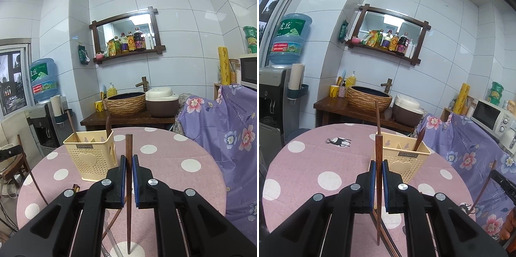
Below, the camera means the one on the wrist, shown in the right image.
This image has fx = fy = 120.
<question>Which is further off, the spot at [426, 121] or the tabletop seen at [304, 174]?</question>
<answer>the spot at [426, 121]</answer>
<question>distance camera the wooden spoon handle seen at [419, 138]
Use millimeters.</question>
<answer>about 347 mm</answer>
<question>Can you tell how far the cream utensil holder seen at [406, 158] is from the camera (millimeters)?</question>
<answer>about 290 mm</answer>
<question>quick q: the spot at [424, 66] farther from cam than the spot at [294, 193]? (yes/no)</question>
<answer>yes</answer>
<question>What's farther from the viewpoint: the spot at [349, 76] or the spot at [423, 102]?</question>
<answer>the spot at [423, 102]</answer>
<question>Depth-wise, which is further back, the spot at [421, 99] or the spot at [346, 119]?</question>
<answer>the spot at [421, 99]</answer>
<question>What is the Euclidean distance between the wooden spoon handle seen at [419, 138] and the spot at [426, 121] (millimeters)?</question>
<answer>about 664 mm</answer>
<question>Distance, the tabletop seen at [304, 174] to the cream utensil holder seen at [406, 158] (millimeters)?</question>
<answer>about 296 mm</answer>
